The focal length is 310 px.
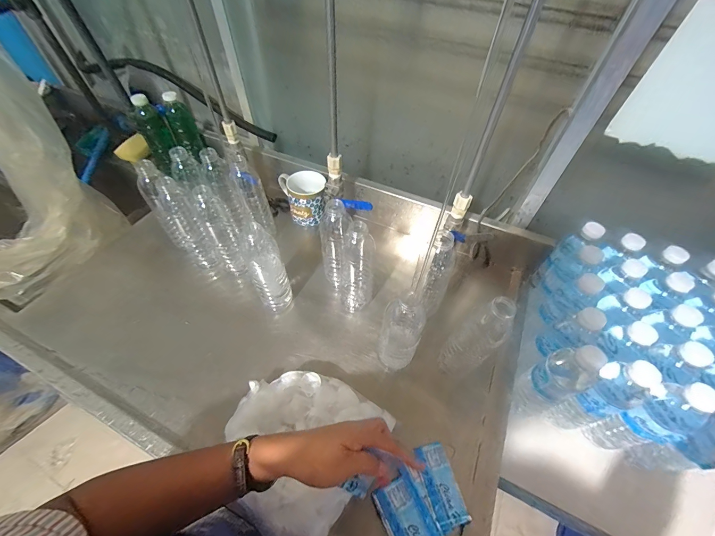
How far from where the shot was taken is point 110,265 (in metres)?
0.750

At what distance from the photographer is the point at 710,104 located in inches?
15.83

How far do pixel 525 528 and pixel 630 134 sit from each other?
128.4 centimetres

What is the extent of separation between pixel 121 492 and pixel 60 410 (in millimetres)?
1343

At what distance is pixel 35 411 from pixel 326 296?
1.340m

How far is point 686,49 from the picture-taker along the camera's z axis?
0.376m

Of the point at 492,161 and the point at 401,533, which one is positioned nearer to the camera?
the point at 401,533

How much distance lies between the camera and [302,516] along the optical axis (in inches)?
14.81

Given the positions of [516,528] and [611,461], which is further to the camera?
[516,528]

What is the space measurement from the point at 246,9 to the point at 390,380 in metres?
0.781

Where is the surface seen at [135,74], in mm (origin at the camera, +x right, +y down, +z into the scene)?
(-587, -513, 809)

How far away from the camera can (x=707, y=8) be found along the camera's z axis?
34.6 cm

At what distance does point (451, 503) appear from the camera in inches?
16.76

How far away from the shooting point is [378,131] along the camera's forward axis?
0.670 m

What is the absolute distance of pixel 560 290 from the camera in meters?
0.509

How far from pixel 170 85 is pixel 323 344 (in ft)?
2.832

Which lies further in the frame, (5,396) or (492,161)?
(5,396)

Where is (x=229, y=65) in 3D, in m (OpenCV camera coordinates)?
(-0.301, -0.475, 0.716)

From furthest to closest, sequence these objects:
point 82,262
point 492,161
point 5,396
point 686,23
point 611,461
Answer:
point 5,396 > point 82,262 > point 492,161 > point 611,461 > point 686,23

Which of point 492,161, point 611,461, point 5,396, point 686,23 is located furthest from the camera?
point 5,396

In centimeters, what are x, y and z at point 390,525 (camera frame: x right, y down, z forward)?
(4.4, 33.9, 40.2)

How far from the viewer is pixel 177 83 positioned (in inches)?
34.45

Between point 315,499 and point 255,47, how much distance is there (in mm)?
840
